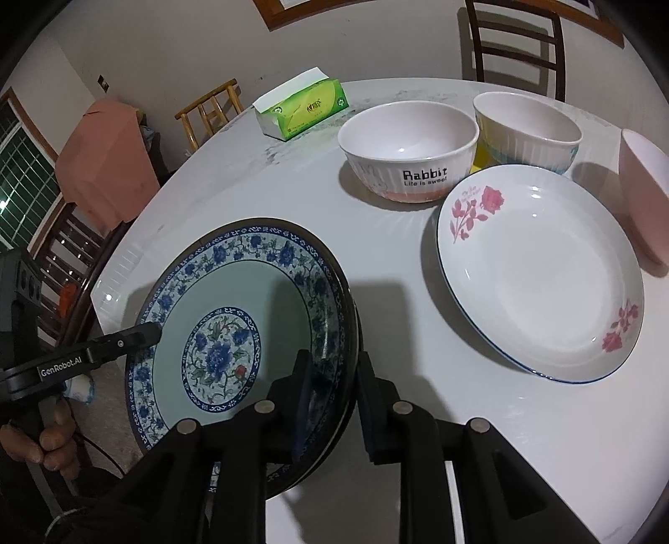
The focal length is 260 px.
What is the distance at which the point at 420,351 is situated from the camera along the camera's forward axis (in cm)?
14.5

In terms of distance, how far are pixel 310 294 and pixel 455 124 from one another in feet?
0.624

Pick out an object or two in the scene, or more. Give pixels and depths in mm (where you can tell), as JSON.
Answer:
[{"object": "pink bowl", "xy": [644, 197]}, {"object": "blue floral plate", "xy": [234, 293], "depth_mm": 179}, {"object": "ribbed bowl", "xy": [527, 126]}]

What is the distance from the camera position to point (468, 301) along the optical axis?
0.423 feet

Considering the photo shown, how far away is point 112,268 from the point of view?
1.302ft

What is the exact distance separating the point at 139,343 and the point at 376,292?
18.5cm

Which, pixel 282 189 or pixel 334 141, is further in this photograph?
pixel 334 141

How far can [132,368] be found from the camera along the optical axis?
160 mm

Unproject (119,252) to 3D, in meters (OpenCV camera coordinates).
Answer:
(-0.459, -0.080, 0.418)

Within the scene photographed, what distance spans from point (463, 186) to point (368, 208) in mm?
87

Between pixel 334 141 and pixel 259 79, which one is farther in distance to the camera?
pixel 259 79

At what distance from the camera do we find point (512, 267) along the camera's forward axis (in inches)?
5.68

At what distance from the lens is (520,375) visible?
0.115m

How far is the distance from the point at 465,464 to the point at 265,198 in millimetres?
299

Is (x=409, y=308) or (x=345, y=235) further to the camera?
(x=345, y=235)

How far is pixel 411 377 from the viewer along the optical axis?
0.457ft

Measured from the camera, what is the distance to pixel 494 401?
0.114 metres

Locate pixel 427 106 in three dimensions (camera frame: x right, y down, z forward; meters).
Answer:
(0.091, -0.170, 0.182)
